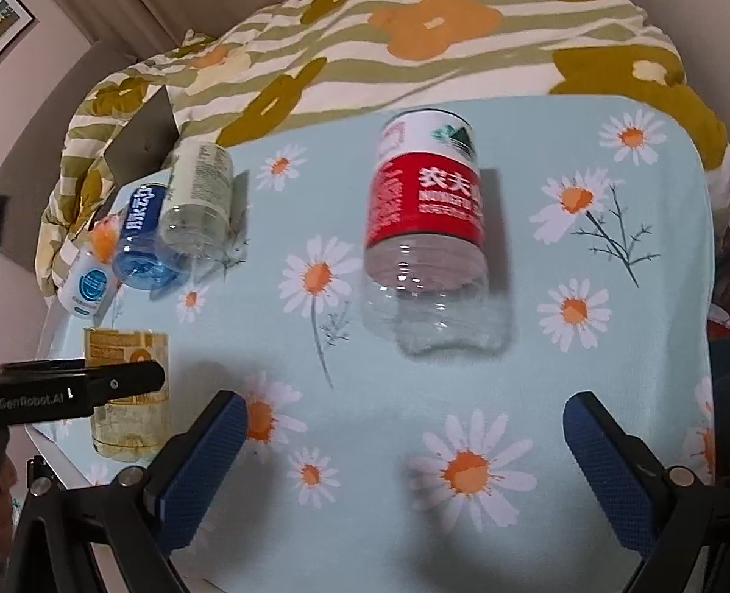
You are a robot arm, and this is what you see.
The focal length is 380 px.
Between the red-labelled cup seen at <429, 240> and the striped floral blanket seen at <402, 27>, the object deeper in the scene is the striped floral blanket.
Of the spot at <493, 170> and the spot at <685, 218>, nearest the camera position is the spot at <685, 218>.
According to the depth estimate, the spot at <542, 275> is 19.0 cm from the camera.
